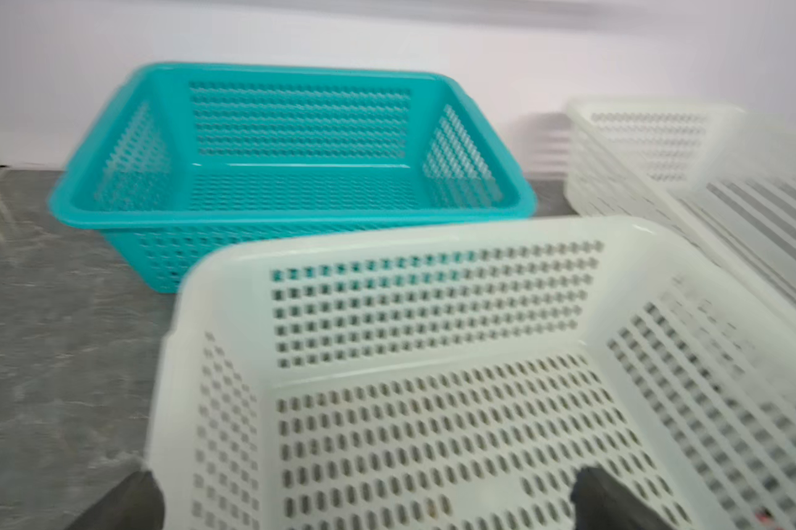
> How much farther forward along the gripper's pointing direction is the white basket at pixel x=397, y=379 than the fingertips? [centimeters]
approx. 18.6cm
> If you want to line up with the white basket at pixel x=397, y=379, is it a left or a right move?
right
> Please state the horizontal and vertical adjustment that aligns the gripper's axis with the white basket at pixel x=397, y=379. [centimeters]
right 3.4cm; down 13.3cm
